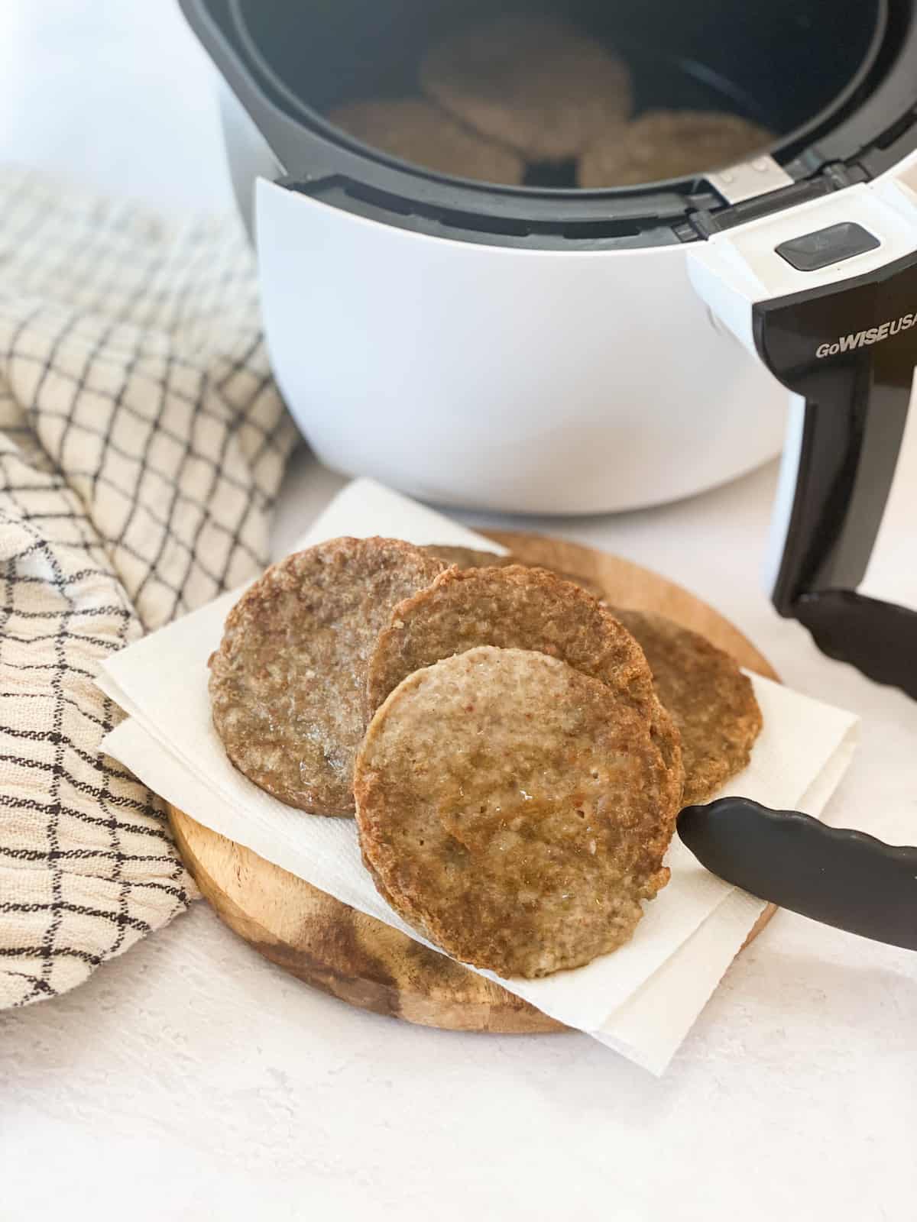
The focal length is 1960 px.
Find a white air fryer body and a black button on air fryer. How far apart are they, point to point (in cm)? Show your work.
White air fryer body: pixel (505, 366), depth ≈ 66.9 cm
Black button on air fryer: pixel (827, 246), depth ≈ 60.4 cm
Difference in the image plane ≈ 10.2 cm
Depth difference = 66.9 - 60.4 = 6.5 cm
Straight-line distance = √(difference in the image plane² + depth difference²) = √(10.2² + 6.5²) = 12.1 cm
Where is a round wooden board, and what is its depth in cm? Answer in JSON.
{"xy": [376, 946], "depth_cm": 61.4}
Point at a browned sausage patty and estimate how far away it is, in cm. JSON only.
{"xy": [513, 810], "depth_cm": 58.9}
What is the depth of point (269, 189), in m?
0.643
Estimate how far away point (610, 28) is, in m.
0.792
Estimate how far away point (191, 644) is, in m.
0.671
